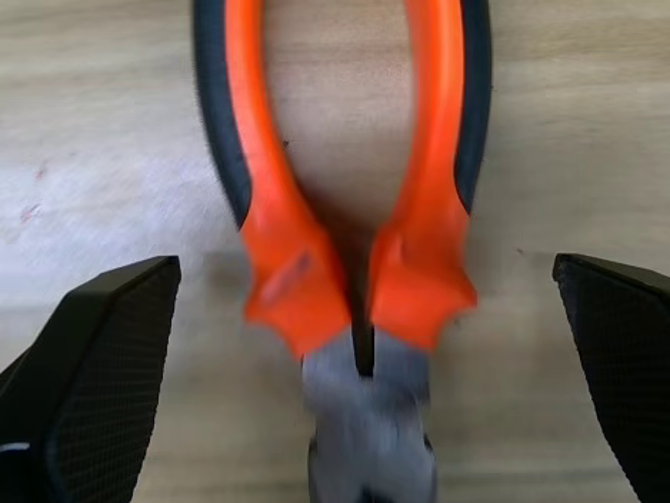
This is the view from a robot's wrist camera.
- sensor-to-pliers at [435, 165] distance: 9.8 cm
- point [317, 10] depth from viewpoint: 11.1 cm
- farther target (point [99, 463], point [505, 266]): Point [505, 266]
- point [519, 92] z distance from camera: 11.4 cm
